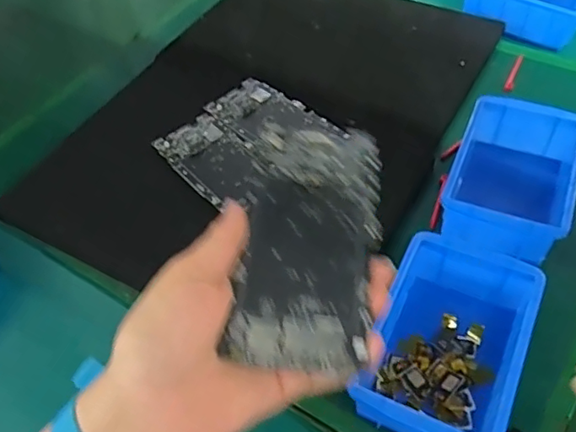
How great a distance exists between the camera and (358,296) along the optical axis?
11.22 inches

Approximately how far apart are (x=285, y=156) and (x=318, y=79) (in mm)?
329

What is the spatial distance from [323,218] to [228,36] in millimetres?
450

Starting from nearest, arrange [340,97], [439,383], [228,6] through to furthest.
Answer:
[439,383]
[340,97]
[228,6]

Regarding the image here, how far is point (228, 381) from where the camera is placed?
0.253 m

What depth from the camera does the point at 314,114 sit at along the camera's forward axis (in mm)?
589

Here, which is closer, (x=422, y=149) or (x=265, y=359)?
(x=265, y=359)

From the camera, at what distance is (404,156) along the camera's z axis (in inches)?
21.55

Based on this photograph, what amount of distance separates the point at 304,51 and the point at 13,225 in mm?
380

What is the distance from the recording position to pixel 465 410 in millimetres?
389

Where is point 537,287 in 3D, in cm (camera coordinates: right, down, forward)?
(17.9, 5.1, 39.9)

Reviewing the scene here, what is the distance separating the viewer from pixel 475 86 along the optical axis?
61.7 centimetres

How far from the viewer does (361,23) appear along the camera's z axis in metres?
0.703

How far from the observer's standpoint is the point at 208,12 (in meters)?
0.743

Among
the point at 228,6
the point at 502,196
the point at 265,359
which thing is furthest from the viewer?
the point at 228,6

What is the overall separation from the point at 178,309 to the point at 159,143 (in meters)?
0.344

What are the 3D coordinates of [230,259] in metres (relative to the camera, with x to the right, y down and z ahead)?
(-0.029, 0.022, 0.286)

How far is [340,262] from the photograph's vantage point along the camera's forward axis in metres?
0.297

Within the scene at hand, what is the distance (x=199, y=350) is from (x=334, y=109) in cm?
40.0

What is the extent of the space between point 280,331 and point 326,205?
8.2cm

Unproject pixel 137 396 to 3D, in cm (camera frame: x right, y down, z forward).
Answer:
(-6.5, 7.8, 23.8)

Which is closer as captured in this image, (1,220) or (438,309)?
(438,309)
